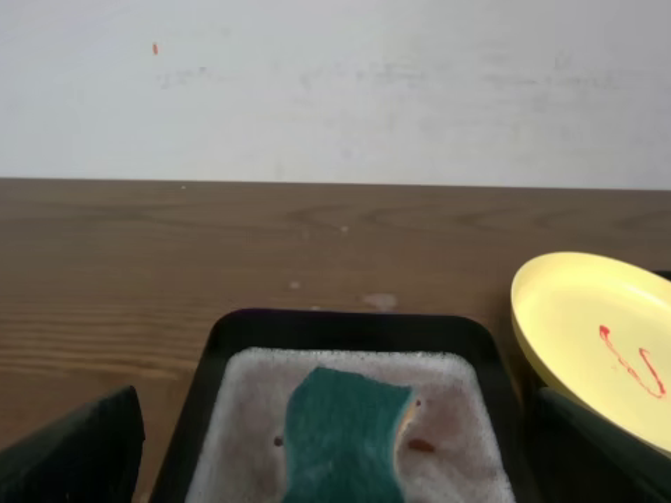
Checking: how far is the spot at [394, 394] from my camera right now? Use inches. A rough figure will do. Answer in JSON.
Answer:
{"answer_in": 11}
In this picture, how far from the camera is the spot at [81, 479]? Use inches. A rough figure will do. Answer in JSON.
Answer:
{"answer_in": 3}
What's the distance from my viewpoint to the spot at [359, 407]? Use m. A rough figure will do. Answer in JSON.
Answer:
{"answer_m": 0.26}
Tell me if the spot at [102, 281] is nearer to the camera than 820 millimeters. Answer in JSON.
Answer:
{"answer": true}
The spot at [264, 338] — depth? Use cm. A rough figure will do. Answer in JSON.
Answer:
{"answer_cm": 33}
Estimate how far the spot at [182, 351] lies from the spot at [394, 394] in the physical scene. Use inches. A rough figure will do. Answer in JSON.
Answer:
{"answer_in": 6}
